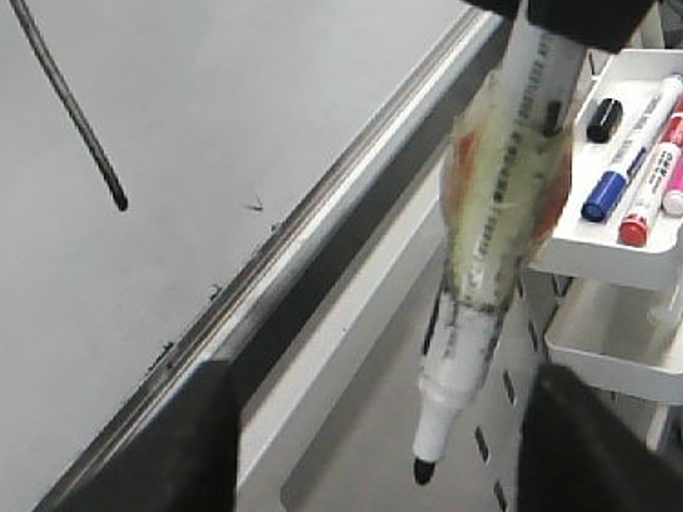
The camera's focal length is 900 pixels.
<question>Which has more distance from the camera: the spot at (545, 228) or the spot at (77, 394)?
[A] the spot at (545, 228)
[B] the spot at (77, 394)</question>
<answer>[B]</answer>
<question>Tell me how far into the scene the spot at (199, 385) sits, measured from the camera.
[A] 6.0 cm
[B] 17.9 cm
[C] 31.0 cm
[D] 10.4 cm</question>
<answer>[D]</answer>
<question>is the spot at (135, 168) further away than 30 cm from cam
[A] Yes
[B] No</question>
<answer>[B]</answer>
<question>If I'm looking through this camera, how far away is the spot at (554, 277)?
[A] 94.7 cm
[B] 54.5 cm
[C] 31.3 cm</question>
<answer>[B]</answer>
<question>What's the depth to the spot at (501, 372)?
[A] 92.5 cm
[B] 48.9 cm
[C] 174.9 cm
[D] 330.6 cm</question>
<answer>[B]</answer>
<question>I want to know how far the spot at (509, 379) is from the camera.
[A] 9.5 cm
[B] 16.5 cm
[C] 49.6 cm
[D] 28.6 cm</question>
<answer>[C]</answer>
